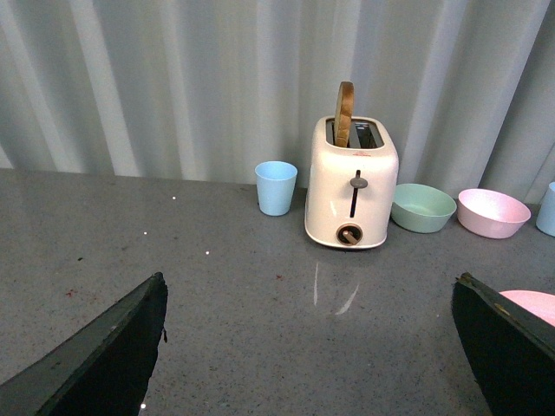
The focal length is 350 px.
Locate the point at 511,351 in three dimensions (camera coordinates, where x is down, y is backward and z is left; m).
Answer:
(0.031, -0.077, -0.053)

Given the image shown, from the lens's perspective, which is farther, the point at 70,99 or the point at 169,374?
the point at 70,99

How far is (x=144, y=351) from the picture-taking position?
85 mm

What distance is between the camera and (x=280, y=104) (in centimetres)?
66.9

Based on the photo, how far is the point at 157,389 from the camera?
358 millimetres

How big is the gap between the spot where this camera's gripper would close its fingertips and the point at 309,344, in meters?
0.340

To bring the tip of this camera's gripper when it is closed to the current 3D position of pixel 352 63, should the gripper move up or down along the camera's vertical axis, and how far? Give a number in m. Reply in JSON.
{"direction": "up", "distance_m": 0.286}

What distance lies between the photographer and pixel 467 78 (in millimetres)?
613

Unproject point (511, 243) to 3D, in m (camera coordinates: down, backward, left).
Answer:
(0.053, -0.605, -0.413)

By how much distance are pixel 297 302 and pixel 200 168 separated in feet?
1.330

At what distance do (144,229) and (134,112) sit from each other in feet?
0.856

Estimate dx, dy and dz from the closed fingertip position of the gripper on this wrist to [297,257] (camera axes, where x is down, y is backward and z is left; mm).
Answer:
(50, -449, -23)

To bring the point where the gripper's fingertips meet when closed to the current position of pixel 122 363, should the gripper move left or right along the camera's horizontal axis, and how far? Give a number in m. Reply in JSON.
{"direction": "left", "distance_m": 0.043}

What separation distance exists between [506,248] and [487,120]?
22.9cm

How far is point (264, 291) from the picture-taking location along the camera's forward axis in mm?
484

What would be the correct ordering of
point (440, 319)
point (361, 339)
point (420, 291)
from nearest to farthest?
1. point (361, 339)
2. point (440, 319)
3. point (420, 291)

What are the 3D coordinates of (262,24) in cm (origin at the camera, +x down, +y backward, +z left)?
(-31.4, -57.3, 2.5)

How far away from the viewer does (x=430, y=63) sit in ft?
1.934

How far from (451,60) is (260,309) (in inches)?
20.99

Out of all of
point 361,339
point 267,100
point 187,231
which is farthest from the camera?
point 267,100

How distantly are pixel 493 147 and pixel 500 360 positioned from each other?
737 mm

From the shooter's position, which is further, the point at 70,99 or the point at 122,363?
the point at 70,99

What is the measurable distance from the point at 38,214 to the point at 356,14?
0.662 meters

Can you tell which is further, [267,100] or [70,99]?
[70,99]

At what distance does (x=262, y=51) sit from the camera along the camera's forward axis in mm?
600

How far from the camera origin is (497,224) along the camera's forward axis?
0.597 metres

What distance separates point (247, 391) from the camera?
0.359 meters
